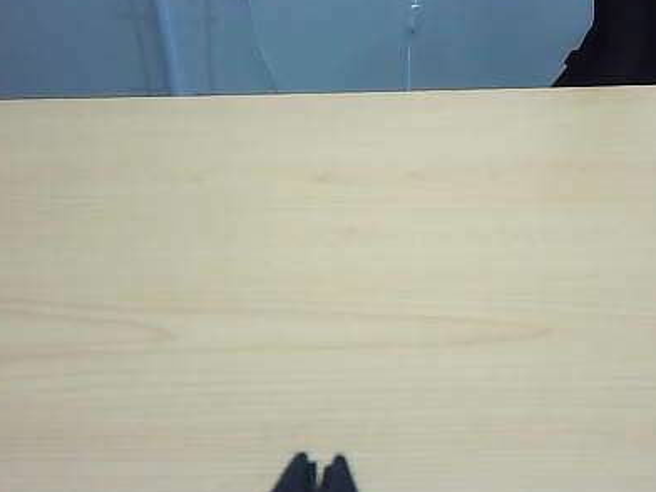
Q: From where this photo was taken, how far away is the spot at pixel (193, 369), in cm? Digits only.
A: 39.1
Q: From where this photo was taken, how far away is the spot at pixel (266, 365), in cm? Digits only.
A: 38.9
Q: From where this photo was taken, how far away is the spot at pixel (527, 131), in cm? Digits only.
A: 63.0
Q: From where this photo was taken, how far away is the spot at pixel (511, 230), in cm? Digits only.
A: 48.8
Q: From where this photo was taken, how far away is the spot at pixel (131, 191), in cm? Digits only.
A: 57.5
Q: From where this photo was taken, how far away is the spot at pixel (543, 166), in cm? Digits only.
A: 56.9
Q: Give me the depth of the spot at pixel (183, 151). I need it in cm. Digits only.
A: 63.4
